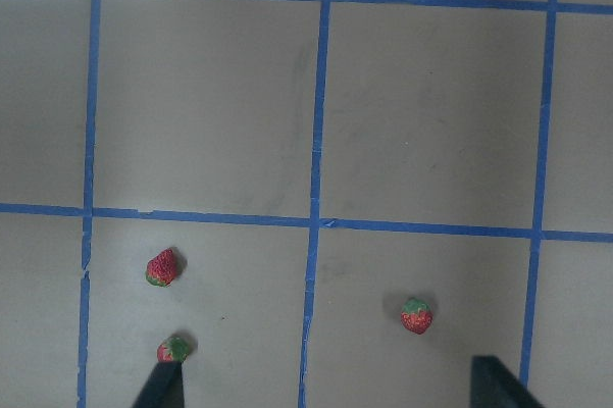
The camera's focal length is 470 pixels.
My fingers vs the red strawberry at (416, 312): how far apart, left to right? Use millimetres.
Looks like 115 millimetres right.
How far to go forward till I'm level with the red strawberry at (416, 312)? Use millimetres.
314 millimetres.
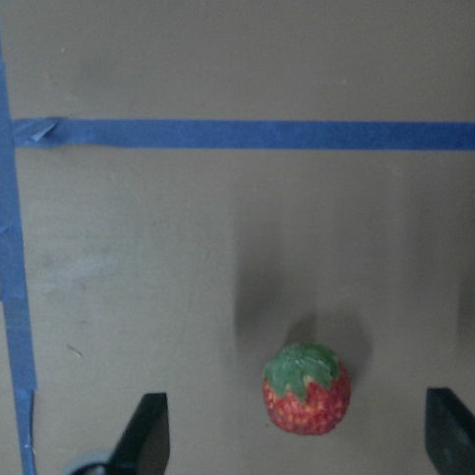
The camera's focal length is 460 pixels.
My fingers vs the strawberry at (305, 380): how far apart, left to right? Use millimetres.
Looks like 3 millimetres right.
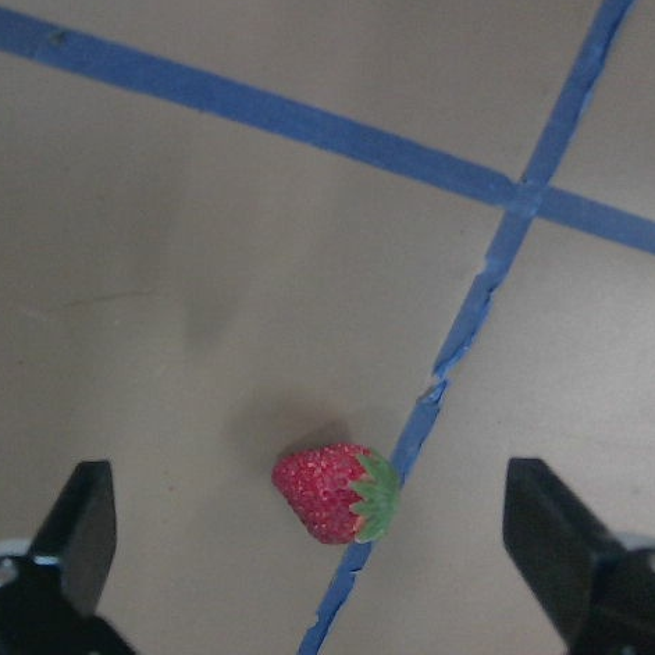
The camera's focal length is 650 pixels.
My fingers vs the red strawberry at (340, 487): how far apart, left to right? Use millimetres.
Looks like 12 millimetres right.
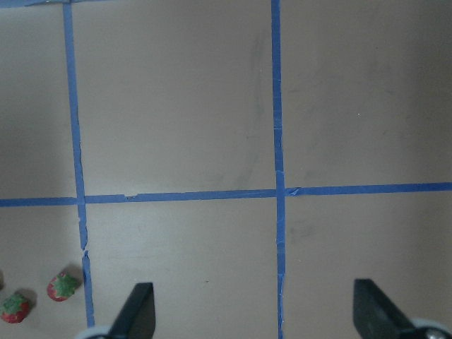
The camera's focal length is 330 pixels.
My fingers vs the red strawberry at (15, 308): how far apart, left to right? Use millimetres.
Looks like 270 millimetres left.
